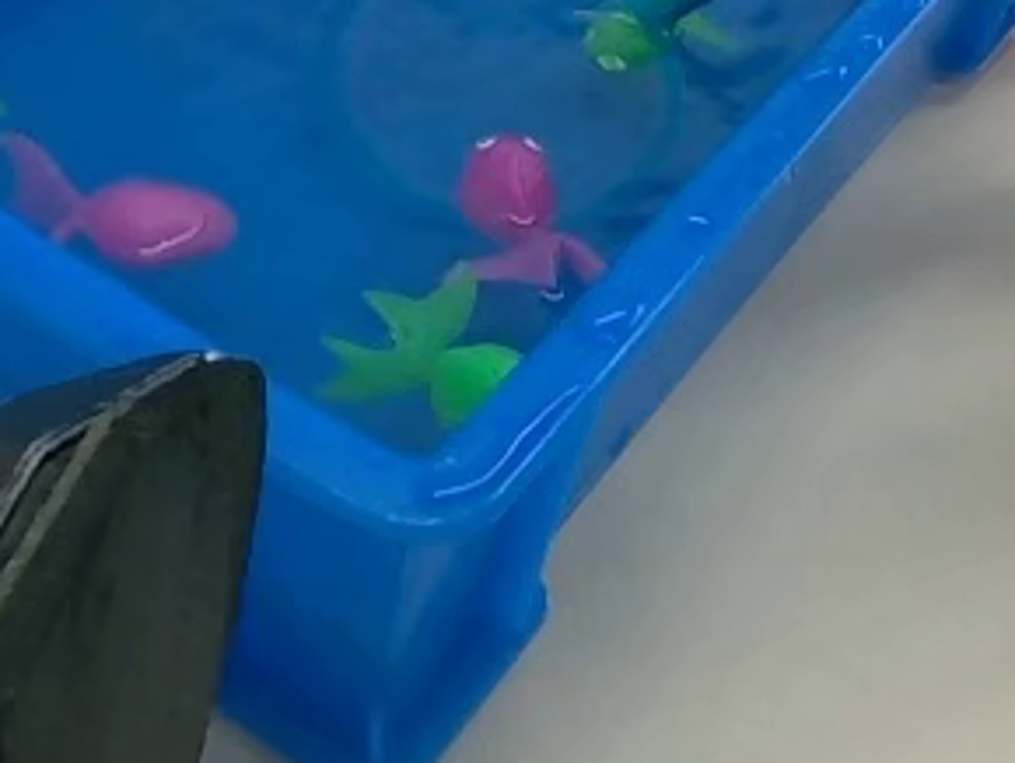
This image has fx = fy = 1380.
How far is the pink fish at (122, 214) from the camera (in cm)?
22.6
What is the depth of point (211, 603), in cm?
8.9
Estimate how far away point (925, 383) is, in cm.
27.2
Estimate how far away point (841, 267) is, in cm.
28.2
